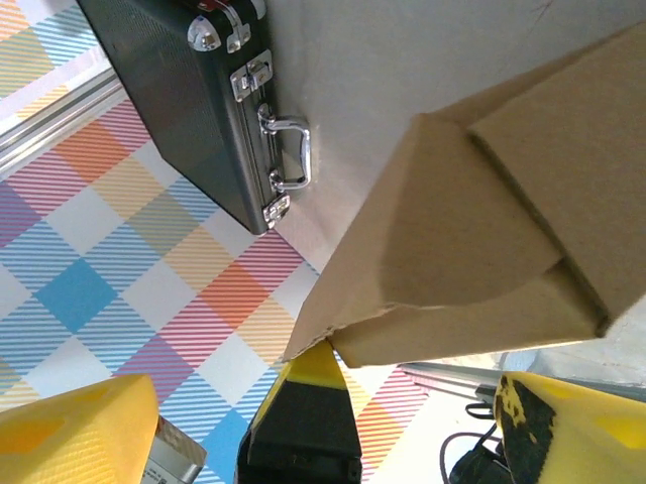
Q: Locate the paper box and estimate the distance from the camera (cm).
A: column 485, row 222, 8.5 centimetres
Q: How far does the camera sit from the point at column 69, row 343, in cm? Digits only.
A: 61.0
